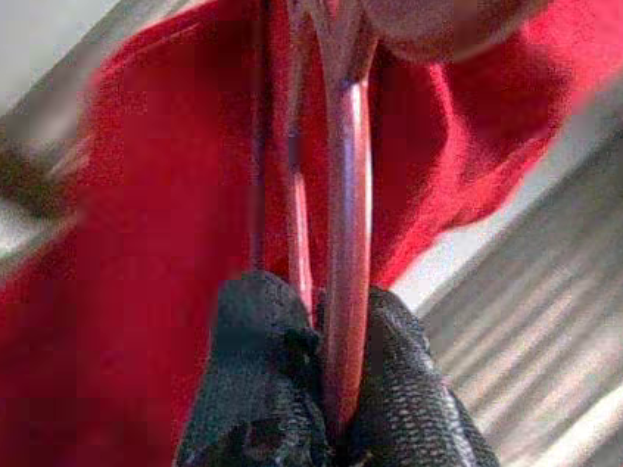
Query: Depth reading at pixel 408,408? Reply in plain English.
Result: It's roughly 6.1 centimetres from the lens.
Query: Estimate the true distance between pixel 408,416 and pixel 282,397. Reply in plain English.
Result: roughly 1.3 centimetres
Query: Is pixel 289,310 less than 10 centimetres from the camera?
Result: Yes
